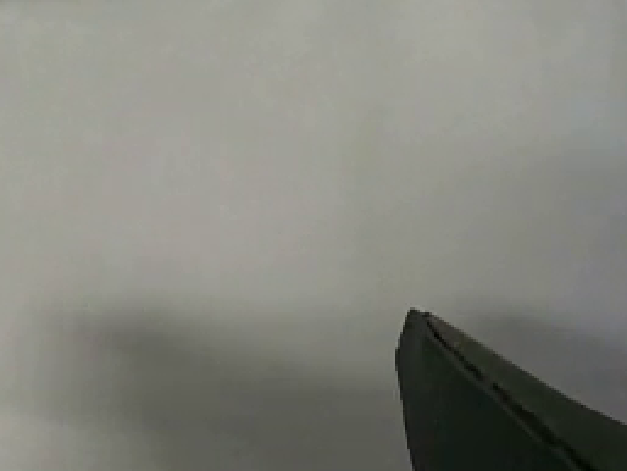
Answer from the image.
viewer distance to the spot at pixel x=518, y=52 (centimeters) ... 17.4
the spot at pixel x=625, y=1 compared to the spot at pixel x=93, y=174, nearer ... spot at pixel x=625, y=1
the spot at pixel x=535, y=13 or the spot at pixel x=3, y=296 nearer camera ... spot at pixel x=535, y=13
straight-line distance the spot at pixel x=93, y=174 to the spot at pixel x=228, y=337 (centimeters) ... 4.4
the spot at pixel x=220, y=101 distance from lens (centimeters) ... 18.7
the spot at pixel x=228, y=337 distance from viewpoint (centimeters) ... 19.8
